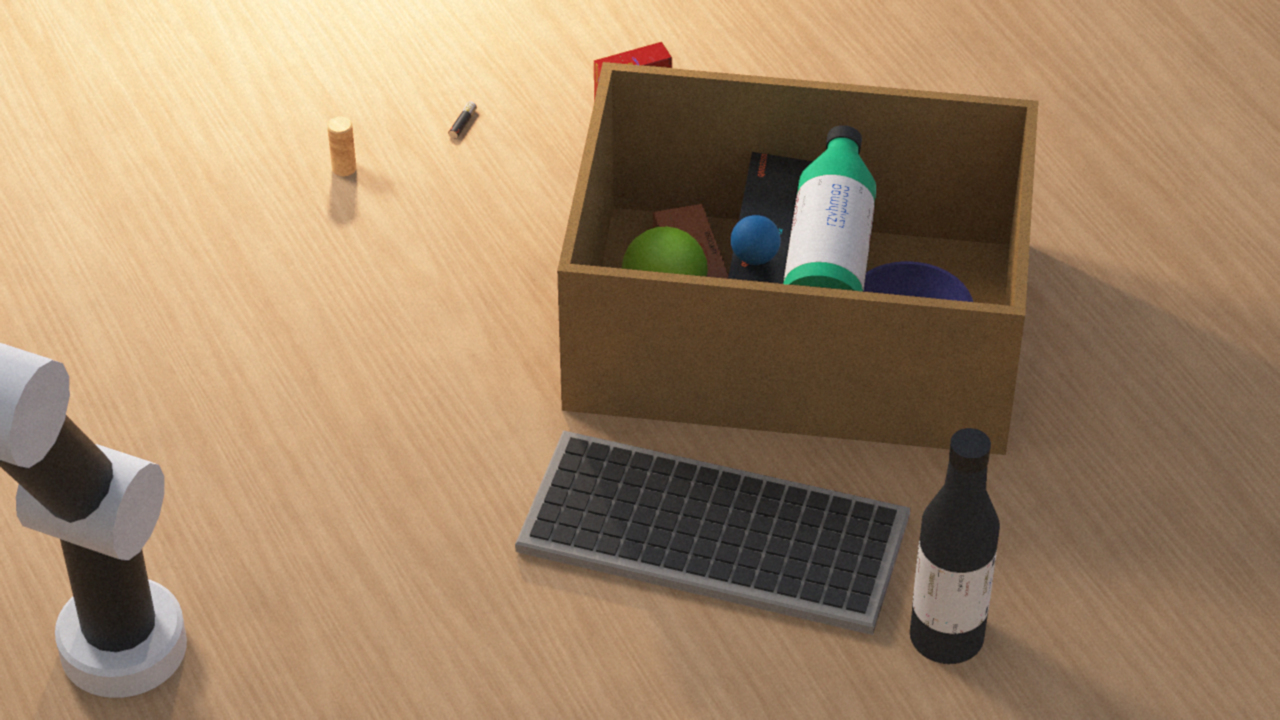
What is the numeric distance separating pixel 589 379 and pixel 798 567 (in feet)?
0.827

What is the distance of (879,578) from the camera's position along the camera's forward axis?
233.1 cm

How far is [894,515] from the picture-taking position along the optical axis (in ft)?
7.783

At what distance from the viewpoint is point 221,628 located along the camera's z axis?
7.594 ft

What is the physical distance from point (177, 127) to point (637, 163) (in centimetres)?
45.3

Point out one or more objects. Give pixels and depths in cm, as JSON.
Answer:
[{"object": "bottle", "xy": [956, 557], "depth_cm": 219.2}, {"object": "ball", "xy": [755, 240], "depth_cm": 241.0}]

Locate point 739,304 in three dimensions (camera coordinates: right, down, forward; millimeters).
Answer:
(81, -45, 2351)

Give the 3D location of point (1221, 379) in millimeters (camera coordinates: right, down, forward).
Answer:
(503, 17, 2499)

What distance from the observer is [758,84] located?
8.233ft

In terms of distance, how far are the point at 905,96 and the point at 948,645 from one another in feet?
1.659

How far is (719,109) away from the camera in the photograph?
2537 mm

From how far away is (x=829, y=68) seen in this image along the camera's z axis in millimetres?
2778

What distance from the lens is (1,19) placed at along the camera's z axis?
9.283ft

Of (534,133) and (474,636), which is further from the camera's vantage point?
(534,133)

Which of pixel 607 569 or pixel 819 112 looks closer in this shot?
pixel 607 569

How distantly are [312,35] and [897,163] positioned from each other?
62.1cm

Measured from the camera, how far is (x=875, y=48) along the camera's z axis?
2.798 meters

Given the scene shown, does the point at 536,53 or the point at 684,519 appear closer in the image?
the point at 684,519
